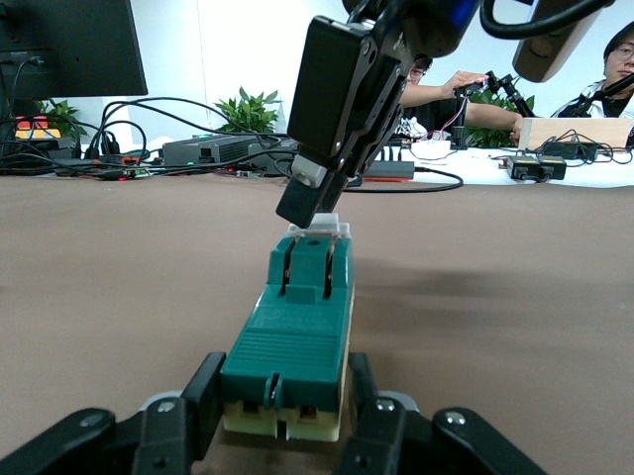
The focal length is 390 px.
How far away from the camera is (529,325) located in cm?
22.5

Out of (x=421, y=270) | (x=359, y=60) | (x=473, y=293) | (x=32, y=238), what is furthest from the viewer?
(x=32, y=238)

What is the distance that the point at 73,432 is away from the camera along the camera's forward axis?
0.333 ft

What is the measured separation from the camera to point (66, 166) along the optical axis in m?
0.710

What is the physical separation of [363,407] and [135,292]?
206mm

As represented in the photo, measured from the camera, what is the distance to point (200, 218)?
1.447 ft

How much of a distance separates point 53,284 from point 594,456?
1.088 feet

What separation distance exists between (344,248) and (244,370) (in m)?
0.090

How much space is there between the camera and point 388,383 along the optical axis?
0.587 feet

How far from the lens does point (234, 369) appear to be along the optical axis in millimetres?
142

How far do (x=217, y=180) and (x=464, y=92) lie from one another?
0.873 meters

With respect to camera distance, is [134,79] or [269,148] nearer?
[269,148]

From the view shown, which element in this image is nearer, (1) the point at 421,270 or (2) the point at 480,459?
(2) the point at 480,459

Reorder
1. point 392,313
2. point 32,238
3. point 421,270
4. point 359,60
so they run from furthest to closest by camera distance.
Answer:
point 32,238, point 421,270, point 392,313, point 359,60

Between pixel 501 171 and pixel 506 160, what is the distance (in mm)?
50

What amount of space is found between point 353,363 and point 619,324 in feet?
0.596

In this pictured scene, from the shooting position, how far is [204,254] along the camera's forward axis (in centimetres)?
33.4

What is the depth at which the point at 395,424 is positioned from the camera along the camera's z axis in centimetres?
10.6

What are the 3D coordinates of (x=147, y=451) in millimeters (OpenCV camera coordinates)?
(-40, 49, 89)

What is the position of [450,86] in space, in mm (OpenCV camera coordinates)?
(465, -555, 1362)

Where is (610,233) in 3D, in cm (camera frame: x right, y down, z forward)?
(29.1, -0.9, 38.0)

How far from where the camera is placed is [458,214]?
1.483ft

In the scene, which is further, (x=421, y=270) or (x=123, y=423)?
(x=421, y=270)
